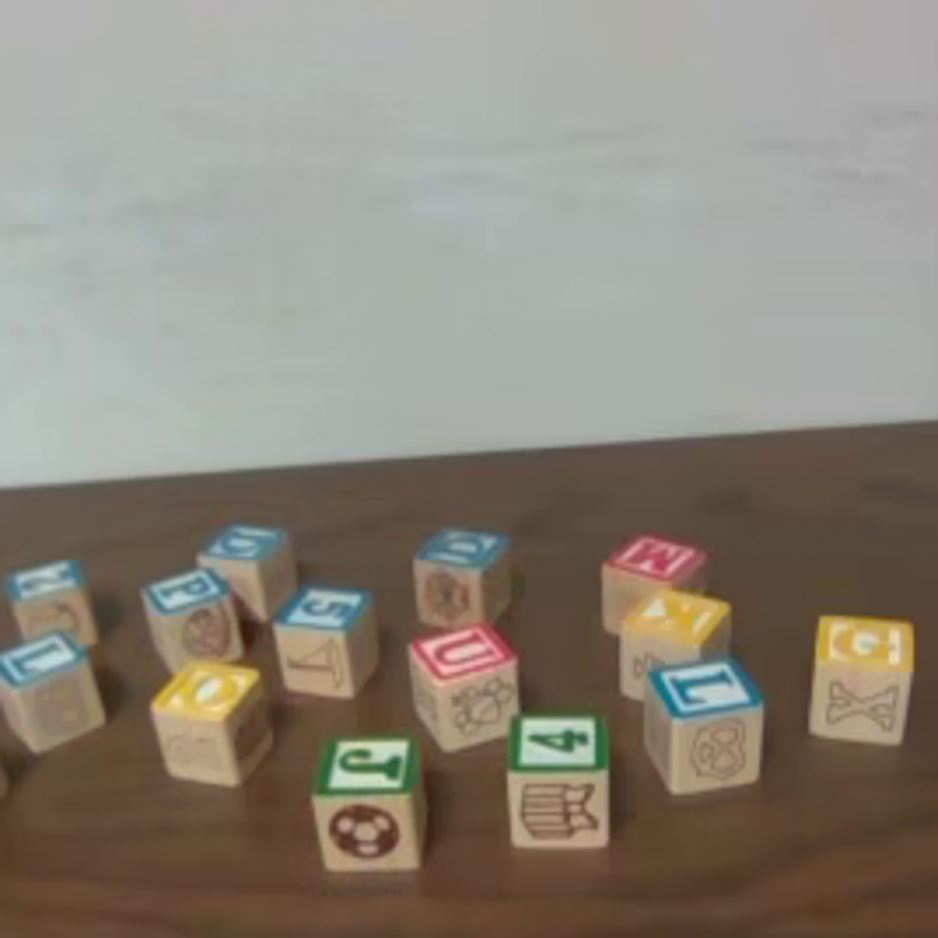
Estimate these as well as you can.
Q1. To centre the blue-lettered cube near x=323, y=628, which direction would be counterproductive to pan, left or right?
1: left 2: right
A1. 2: right

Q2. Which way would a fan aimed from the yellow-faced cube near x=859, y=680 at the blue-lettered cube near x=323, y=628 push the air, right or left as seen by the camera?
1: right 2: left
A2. 2: left

